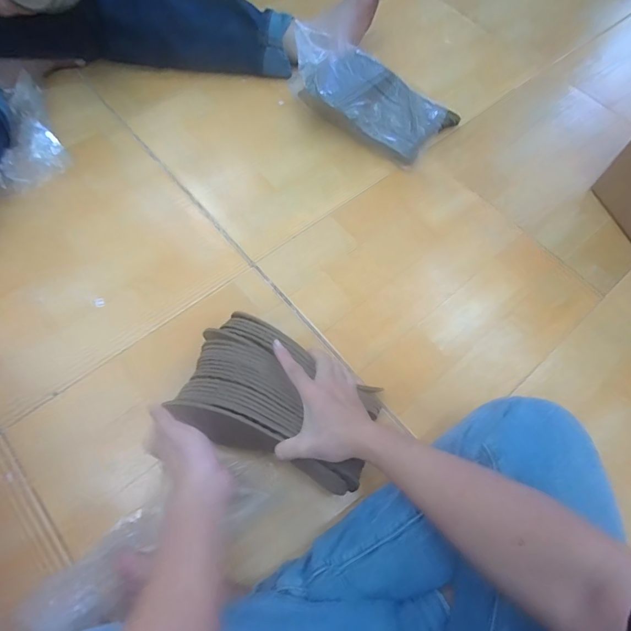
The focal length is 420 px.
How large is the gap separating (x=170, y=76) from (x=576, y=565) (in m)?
0.968

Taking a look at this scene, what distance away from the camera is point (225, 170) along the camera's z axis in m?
0.750

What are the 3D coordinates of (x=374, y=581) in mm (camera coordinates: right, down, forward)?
(57, 261, 414)

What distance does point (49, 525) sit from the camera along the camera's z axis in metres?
0.494

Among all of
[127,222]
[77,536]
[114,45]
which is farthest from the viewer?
[114,45]

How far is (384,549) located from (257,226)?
1.660 feet

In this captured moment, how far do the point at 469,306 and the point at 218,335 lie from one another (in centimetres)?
38.1

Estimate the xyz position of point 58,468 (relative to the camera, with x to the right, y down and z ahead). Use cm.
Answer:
(-32.0, 19.1, 52.5)

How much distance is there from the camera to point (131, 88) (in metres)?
0.826

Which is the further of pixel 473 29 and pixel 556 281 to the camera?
pixel 473 29

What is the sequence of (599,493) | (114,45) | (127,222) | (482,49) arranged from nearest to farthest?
1. (599,493)
2. (127,222)
3. (114,45)
4. (482,49)

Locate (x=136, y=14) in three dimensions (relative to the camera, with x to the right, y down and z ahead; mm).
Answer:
(-321, -541, 759)

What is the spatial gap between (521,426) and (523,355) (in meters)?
0.237

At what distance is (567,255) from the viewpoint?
0.707 meters

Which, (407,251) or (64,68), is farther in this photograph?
(64,68)

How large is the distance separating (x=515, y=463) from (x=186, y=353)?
42.8 centimetres

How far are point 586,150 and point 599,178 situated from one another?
4.47 inches

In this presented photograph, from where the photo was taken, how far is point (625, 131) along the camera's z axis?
0.841 meters

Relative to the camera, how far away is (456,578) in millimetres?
426

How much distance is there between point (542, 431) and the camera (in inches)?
16.06

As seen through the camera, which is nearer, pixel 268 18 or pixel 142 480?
pixel 142 480

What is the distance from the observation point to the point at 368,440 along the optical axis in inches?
17.00

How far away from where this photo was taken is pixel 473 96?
868 mm
